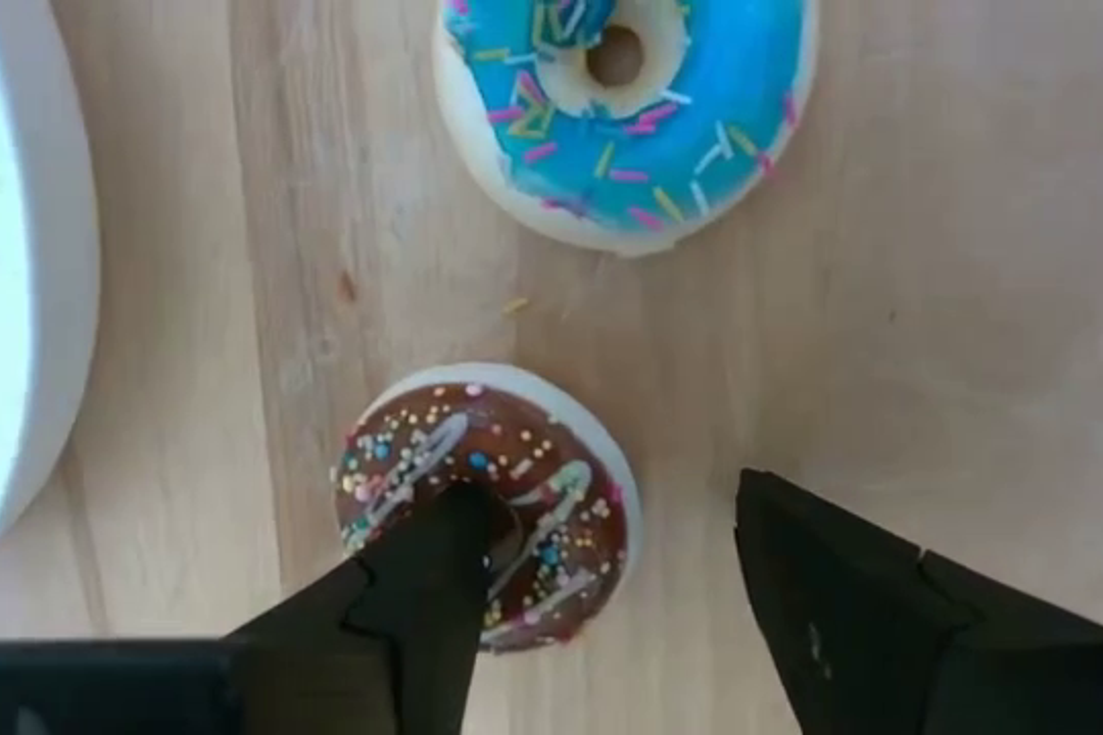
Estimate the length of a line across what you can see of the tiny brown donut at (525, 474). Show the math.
Physical size ~ 4.6 cm
Edges: (367, 406), (616, 589)
Size in pixels = sqrt((616 - 367)**2 + (589 - 406)**2) = 309 px
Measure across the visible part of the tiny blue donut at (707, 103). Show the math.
Physical size ~ 4.5 cm
Edges: (448, 128), (795, 128)
Size in pixels = 795 - 448 = 347 px
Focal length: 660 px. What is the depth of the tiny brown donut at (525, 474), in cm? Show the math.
Distance = focal length * physical size / size in pixels = 660 * 4.6 / 309 = 9.8 cm
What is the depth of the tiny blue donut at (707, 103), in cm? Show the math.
Distance = focal length * physical size / size in pixels = 660 * 4.5 / 347 = 8.6 cm
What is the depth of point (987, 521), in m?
0.106
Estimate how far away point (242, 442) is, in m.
0.126
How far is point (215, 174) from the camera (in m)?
0.112
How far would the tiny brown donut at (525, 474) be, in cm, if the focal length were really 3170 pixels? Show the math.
Distance = focal length * physical size / size in pixels = 3170 * 4.6 / 309 = 47.2 cm
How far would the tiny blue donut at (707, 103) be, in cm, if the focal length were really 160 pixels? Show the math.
Distance = focal length * physical size / size in pixels = 160 * 4.5 / 347 = 2.1 cm
